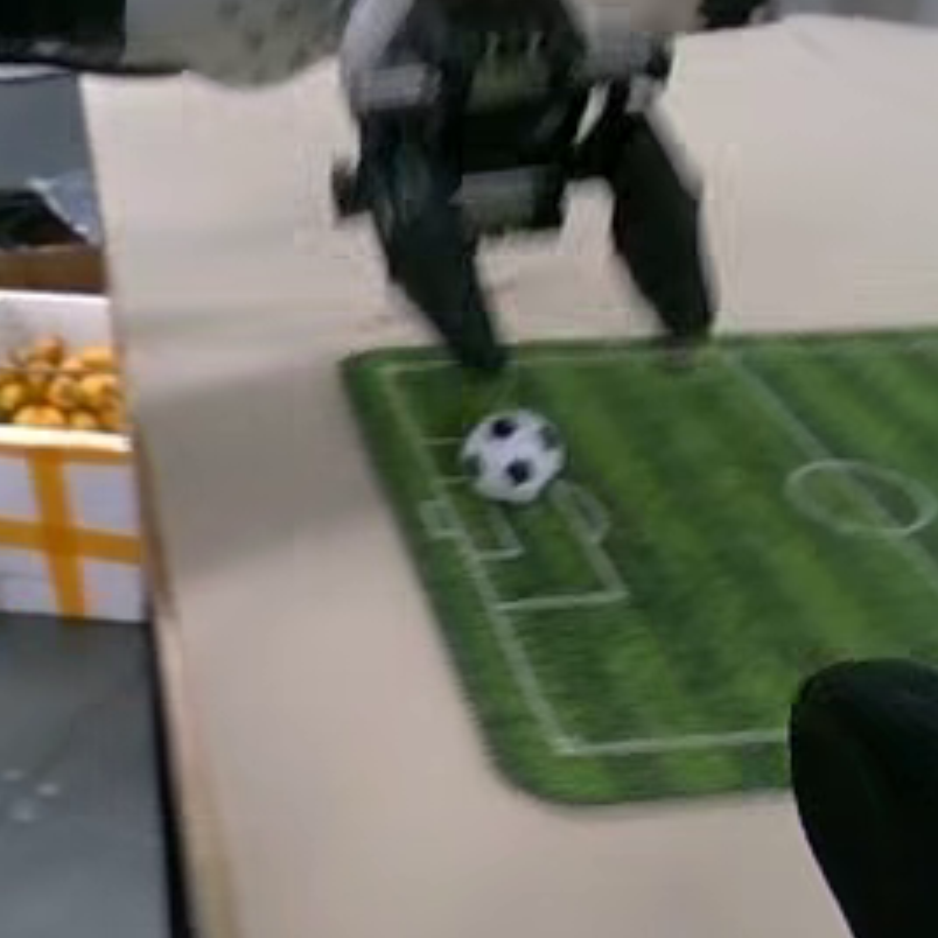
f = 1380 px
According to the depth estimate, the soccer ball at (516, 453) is 32.3 cm from the camera.
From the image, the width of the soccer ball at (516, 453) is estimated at 2.3 cm.
